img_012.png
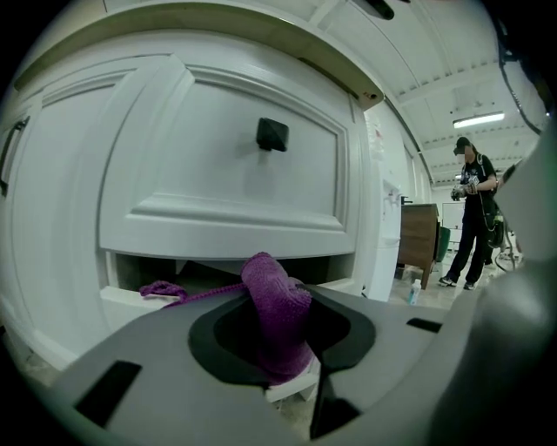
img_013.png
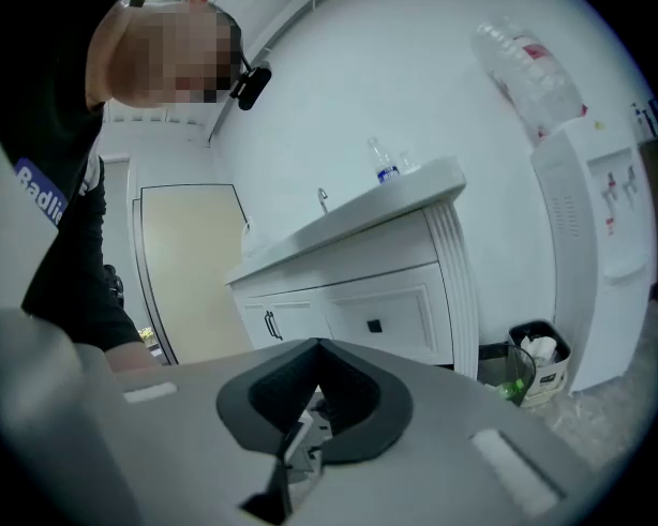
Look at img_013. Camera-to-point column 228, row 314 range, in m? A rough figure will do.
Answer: Roughly 1.12 m.
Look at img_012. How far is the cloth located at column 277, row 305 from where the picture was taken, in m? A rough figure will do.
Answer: Roughly 0.07 m.
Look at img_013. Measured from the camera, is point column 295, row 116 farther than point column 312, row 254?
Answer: Yes.
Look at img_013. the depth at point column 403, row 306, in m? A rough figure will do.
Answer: Roughly 0.31 m.
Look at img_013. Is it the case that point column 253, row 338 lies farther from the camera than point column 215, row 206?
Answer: No.
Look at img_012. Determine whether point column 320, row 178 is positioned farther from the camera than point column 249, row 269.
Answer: Yes.
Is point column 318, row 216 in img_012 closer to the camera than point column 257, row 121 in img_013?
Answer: Yes.
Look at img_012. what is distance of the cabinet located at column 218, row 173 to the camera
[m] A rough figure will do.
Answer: Roughly 0.10 m.
